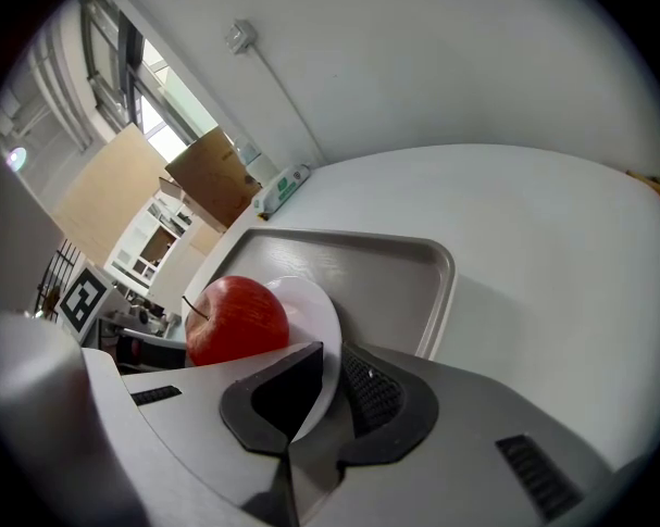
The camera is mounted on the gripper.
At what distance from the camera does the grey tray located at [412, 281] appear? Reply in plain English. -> It's 127 mm away.
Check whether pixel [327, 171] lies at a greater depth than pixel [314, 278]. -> Yes.
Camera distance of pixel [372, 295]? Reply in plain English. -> Around 141 mm.
